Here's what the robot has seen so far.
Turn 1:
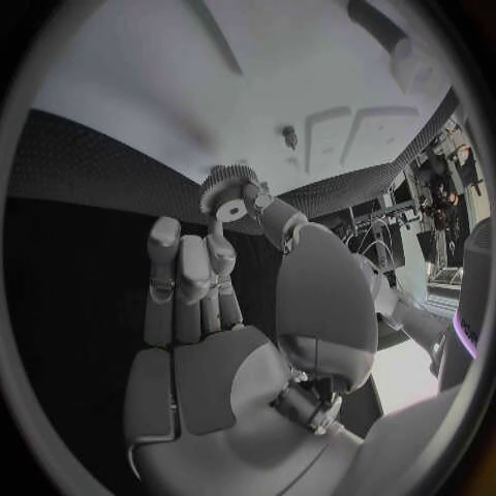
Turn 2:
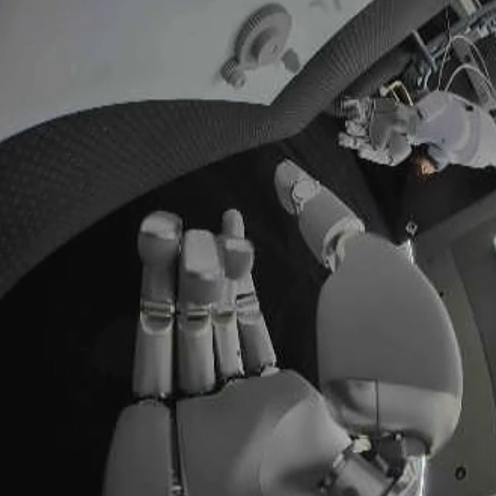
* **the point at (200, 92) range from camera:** 18cm
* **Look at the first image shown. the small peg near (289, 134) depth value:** 13cm
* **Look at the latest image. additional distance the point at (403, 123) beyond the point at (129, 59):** 14cm
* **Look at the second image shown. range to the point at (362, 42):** 30cm
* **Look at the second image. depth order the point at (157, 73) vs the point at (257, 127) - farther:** the point at (257, 127)
